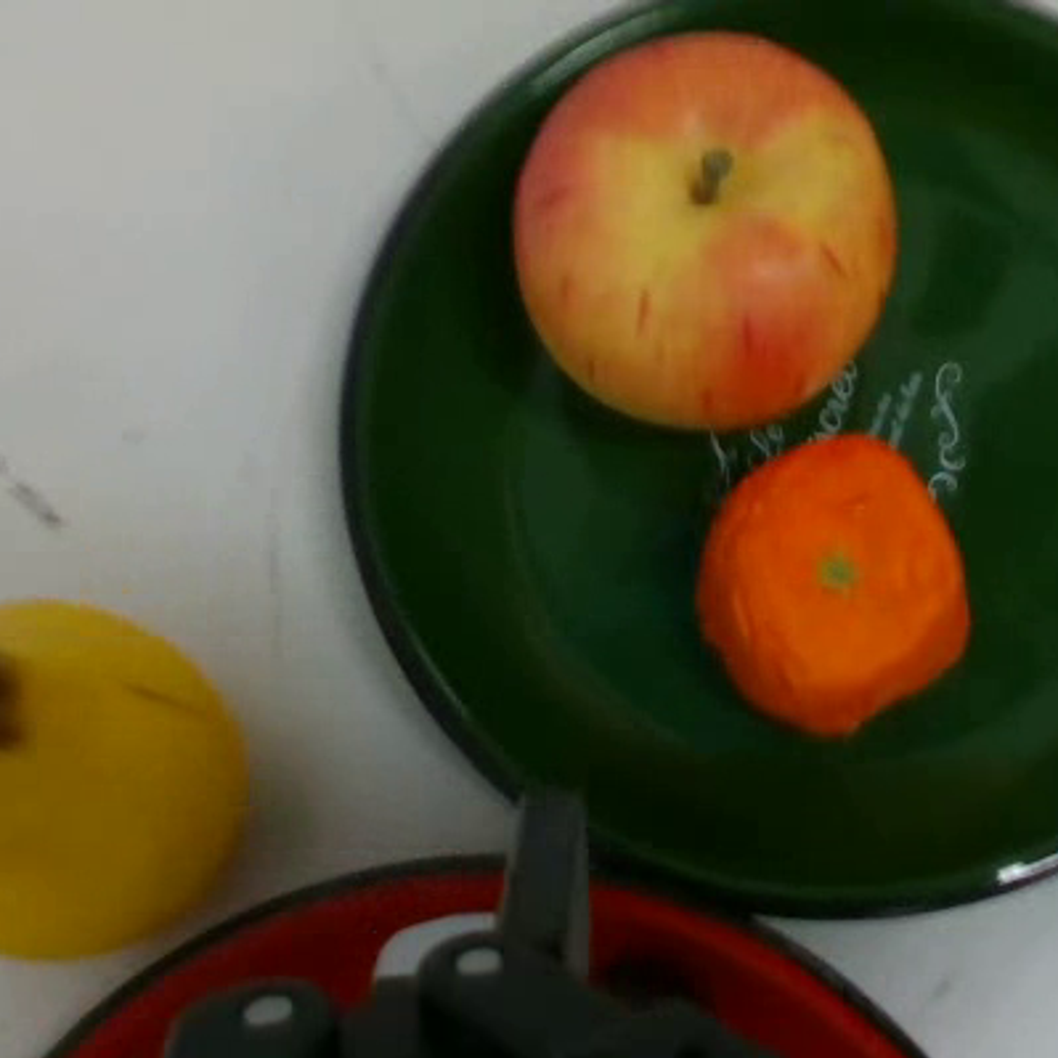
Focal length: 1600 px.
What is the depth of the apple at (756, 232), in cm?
33.6
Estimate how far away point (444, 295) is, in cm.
37.5
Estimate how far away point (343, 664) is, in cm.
37.6
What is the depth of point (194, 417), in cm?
39.2
